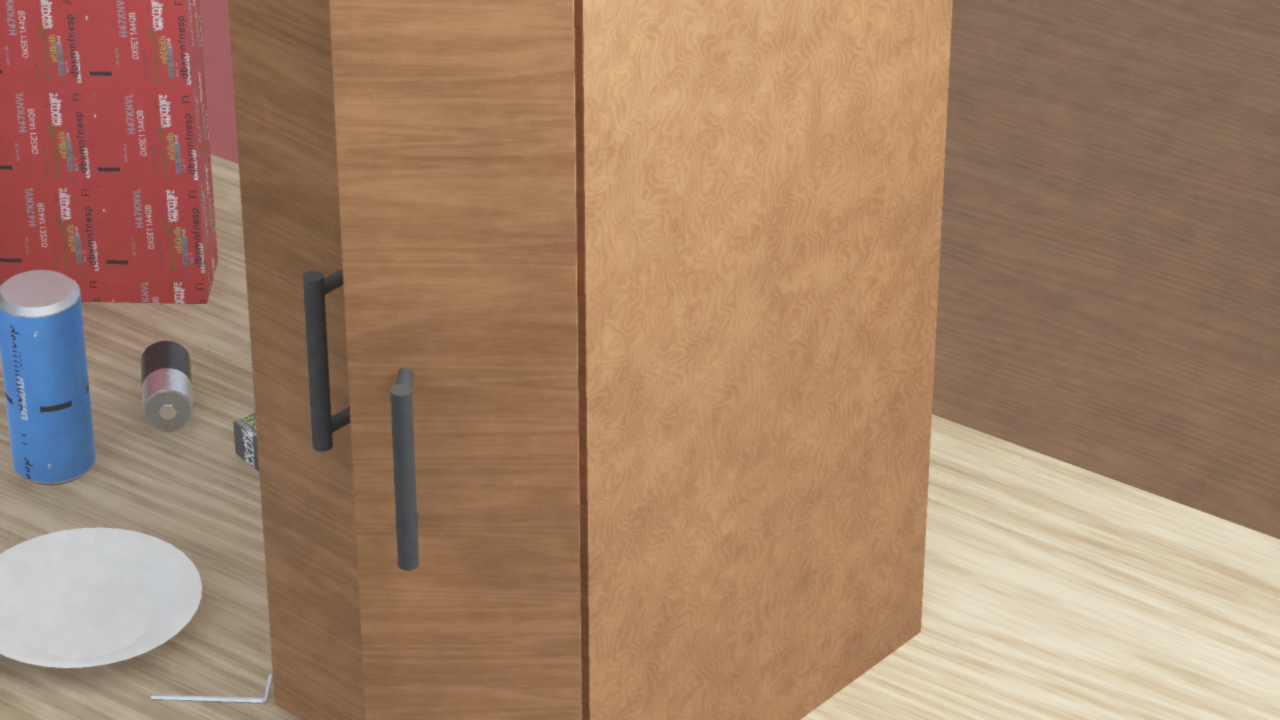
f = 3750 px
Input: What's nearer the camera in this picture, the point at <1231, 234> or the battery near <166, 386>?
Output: The battery near <166, 386>
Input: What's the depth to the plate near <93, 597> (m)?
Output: 2.29 m
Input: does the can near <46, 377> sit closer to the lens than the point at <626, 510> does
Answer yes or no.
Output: No
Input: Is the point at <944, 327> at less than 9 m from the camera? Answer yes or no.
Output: Yes
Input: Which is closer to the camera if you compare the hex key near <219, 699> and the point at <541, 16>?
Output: The point at <541, 16>
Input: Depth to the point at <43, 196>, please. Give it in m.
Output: 2.54 m
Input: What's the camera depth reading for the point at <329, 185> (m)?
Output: 1.96 m
